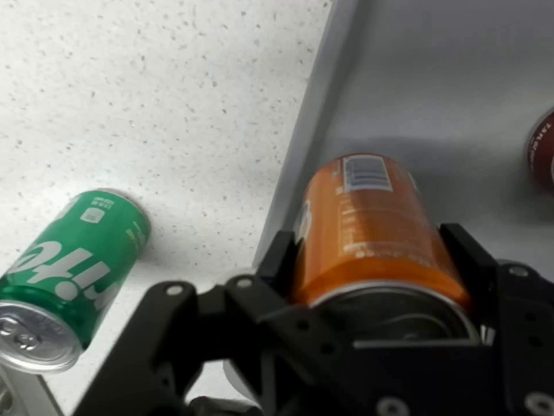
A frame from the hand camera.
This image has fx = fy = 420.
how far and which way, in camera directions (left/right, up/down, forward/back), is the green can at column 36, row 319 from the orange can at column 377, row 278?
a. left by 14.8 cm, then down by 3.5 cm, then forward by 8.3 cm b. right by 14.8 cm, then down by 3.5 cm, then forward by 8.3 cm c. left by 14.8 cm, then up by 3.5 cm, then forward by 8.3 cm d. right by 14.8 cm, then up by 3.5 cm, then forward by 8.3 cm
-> a
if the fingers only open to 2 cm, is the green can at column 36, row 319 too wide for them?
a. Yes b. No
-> a
